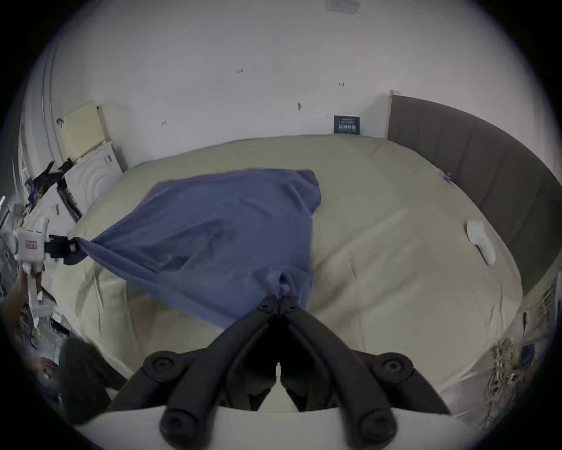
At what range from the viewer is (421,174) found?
43.1cm

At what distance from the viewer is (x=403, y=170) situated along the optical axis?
0.47 m

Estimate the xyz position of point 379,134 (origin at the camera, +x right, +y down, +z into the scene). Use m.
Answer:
(0.680, -0.629, 0.911)

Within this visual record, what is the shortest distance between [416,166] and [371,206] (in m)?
0.37

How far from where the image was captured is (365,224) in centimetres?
31.6

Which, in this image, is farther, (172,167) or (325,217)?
(172,167)

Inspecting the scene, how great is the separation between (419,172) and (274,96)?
0.89 m

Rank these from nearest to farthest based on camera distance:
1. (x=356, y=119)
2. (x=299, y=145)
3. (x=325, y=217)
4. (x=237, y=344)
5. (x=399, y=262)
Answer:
1. (x=237, y=344)
2. (x=399, y=262)
3. (x=325, y=217)
4. (x=299, y=145)
5. (x=356, y=119)

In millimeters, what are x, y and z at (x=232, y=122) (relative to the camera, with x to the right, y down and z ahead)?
(-319, -676, 928)

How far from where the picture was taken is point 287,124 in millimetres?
942

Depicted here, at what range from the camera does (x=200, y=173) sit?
2.000 ft

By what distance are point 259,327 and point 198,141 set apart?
4.207 feet

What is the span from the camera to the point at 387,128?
835 mm

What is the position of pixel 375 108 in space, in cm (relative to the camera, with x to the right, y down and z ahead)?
(62.2, -76.9, 79.8)

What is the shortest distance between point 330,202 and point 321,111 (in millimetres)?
836

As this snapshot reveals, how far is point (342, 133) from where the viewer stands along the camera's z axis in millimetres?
950

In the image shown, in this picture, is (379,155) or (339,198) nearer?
(339,198)

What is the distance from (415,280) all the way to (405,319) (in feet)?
0.24

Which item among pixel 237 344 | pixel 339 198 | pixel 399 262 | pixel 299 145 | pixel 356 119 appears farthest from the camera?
pixel 356 119

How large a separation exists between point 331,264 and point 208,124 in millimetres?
1159

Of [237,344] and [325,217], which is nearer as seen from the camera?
[237,344]

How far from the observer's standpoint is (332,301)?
0.22 m

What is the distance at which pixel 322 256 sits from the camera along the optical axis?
0.910 ft
